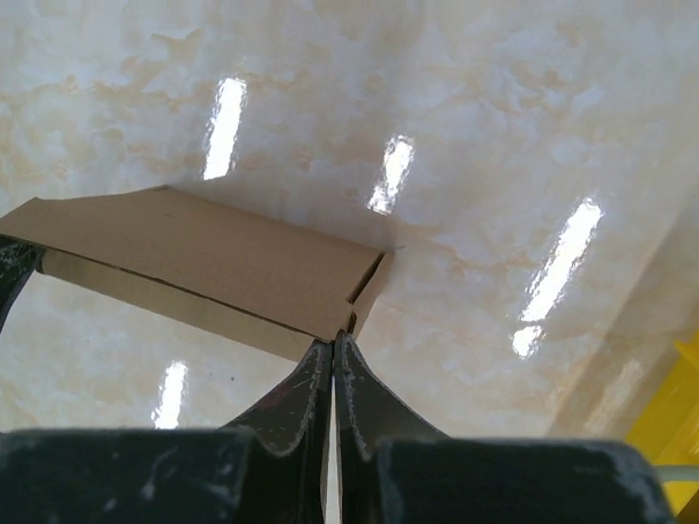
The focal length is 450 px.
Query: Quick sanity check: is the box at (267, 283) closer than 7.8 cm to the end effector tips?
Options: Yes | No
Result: Yes
